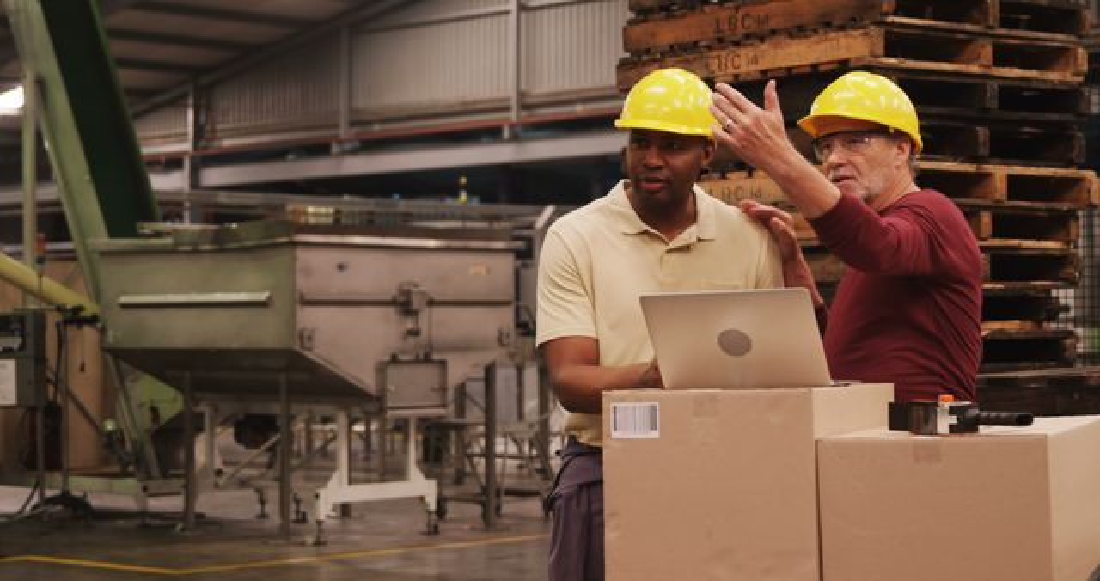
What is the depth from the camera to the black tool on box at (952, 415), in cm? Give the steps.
Edges: (888, 420), (1033, 415)
Real size across the view: about 31.3 cm
Size in pixels = sqrt((1033 - 888)^2 + (420 - 415)^2) = 145 px
Focal length: about 1710 px
Depth = focal length * real size / size in pixels = 1710 * 31.3 / 145 = 369.1 cm
